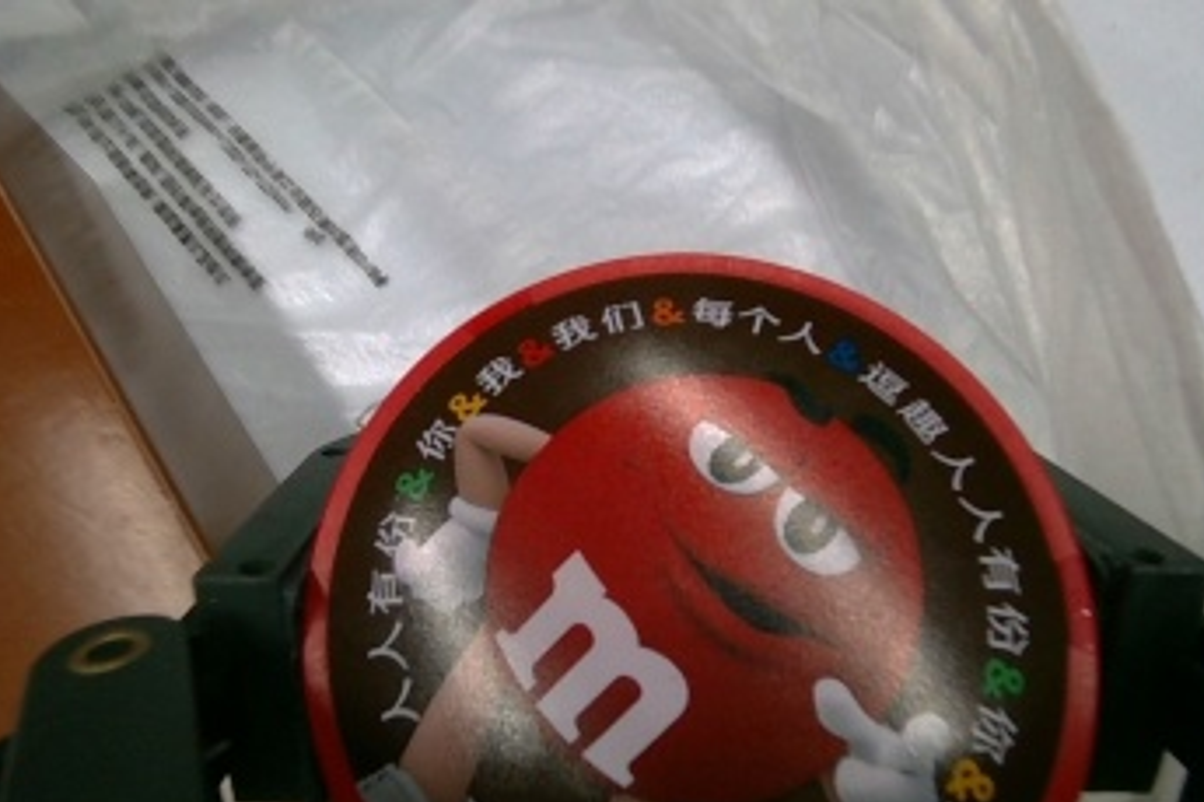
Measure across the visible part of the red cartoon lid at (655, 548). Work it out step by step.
True size ≈ 6.5 cm
Edges: (316, 548), (1076, 548)
Size in the image = 1076 - 316 = 760 px
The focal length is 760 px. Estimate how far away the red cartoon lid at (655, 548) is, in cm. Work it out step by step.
Distance from the camera = focal length * true size / size in the image = 760 * 6.5 / 760 = 6.5 cm
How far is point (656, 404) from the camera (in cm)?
6.8
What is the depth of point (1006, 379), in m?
0.153
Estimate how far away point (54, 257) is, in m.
0.110
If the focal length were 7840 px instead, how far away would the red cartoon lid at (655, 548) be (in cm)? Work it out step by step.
Distance from the camera = focal length * true size / size in the image = 7840 * 6.5 / 760 = 67.1 cm
